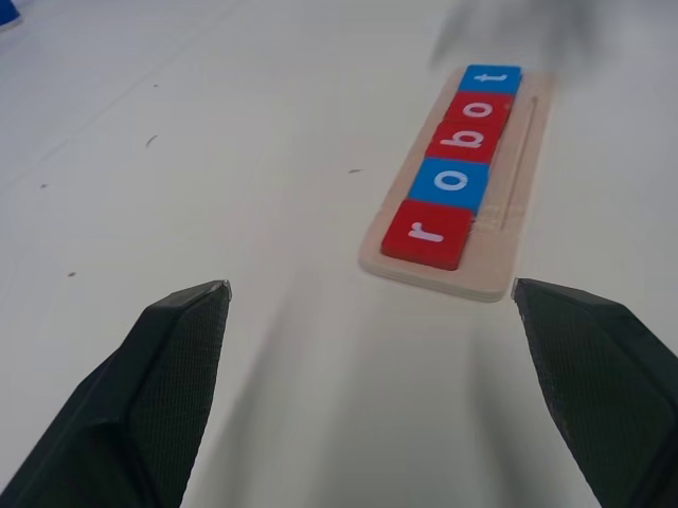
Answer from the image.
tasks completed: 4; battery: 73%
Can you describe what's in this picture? Between two dark gripper fingers, a pale surface with a few small specks holds a wooden tray of red and blue letter tiles that spell "robot".
Camera distance of the spot at pixel <362, 439>? Roughly 133mm.
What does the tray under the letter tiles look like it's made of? It looks like it's made of light-coloured wood.
Range to the blocks @ <462, 159>? Roughly 197mm.
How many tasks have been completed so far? 4 tasks have been completed so far.
